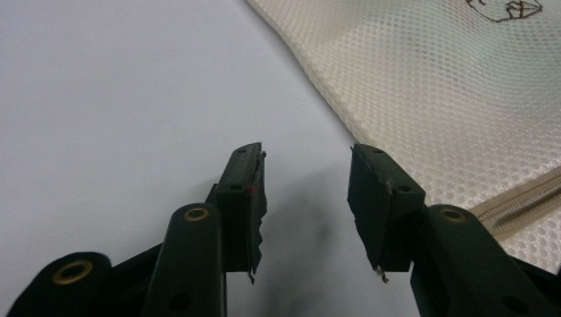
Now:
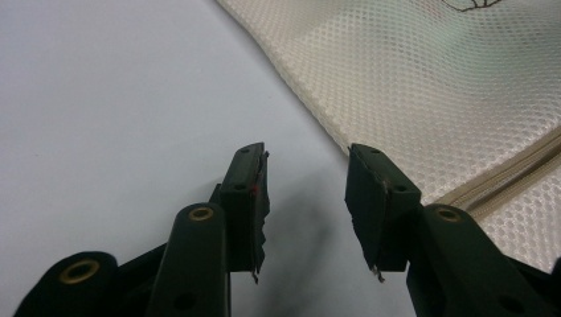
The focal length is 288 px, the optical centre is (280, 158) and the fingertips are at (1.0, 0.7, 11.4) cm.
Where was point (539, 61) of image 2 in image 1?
out of view
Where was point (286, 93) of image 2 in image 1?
[314, 96]
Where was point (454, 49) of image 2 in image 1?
[487, 60]
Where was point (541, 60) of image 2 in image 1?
out of view
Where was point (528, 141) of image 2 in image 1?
out of view
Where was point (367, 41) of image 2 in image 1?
[397, 48]
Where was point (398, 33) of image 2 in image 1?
[430, 42]
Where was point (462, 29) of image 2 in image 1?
[496, 40]
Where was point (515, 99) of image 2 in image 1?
[551, 113]
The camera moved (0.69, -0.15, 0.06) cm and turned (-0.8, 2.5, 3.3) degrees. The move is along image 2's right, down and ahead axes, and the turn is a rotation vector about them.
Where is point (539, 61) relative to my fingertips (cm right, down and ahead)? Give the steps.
Match in image 1: out of view, so can't triangulate
Depth: about 16.6 cm
Right of the camera = (x - centre x) * depth / focal length = (539 - 280) * 16.6 / 288 = 14.9 cm
Down from the camera = (y - centre y) * depth / focal length = (61 - 158) * 16.6 / 288 = -5.6 cm
From the fingertips = (right, down, depth) - fingertips = (14.9, -5.6, 16.6) - (1.0, 0.7, 11.4) = (13.9, -6.3, 5.2) cm
Between the fingers? no
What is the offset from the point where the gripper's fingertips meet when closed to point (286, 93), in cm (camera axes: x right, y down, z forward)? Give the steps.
Match in image 1: (314, 96)
Lens distortion: small
Without the rotation = (314, 96) rotated by (0.8, -2.5, -3.3) degrees = (298, 91)
Parallax in x = 298 - 286 = 12 px
Pixels from centre = 298 - 280 = 18 px
Depth = (focal length * move right - pixels from centre * move ahead) / parallax = (288 * 0.69 - 18 * 0.06) / 12 = (198.72 - 1.08) / 12 = 197.64 / 12 = 16.5 cm
Right of the camera = (x - centre x) * depth / focal length = (286 - 280) * 16.5 / 288 = 0.3 cm
Down from the camera = (y - centre y) * depth / focal length = (93 - 158) * 16.5 / 288 = -3.7 cm
From the fingertips = (right, down, depth) - fingertips = (0.3, -3.7, 16.5) - (1.0, 0.7, 11.4) = (-0.7, -4.4, 5.1) cm
Between the fingers? no
